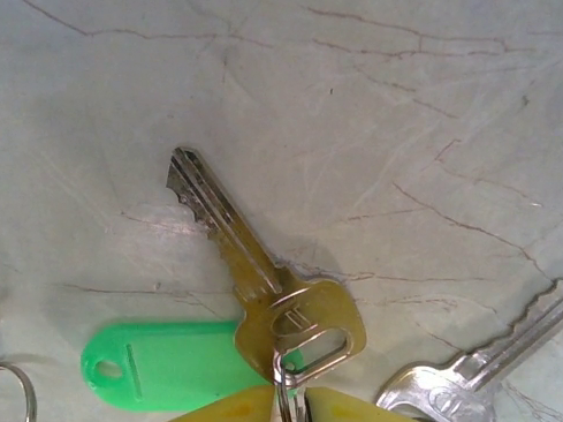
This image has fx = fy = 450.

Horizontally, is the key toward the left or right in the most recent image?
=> Right.
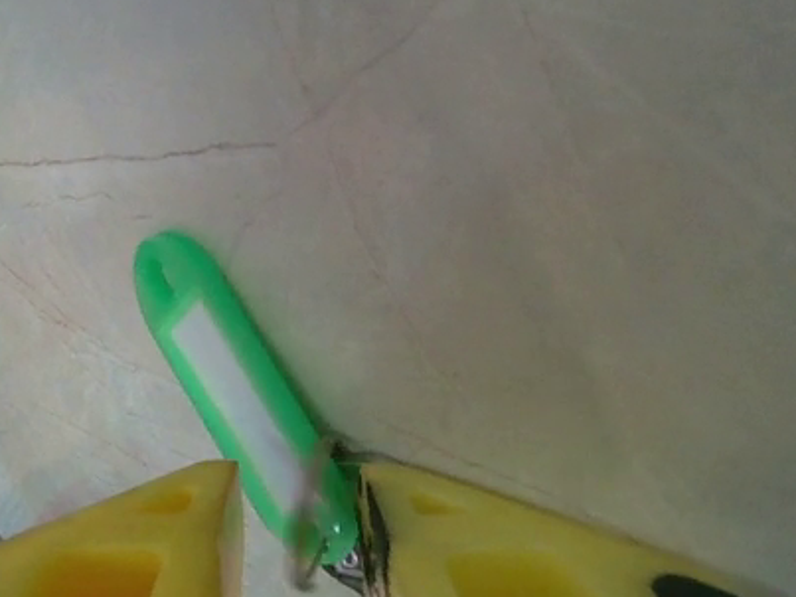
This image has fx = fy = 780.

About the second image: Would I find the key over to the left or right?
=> Left.
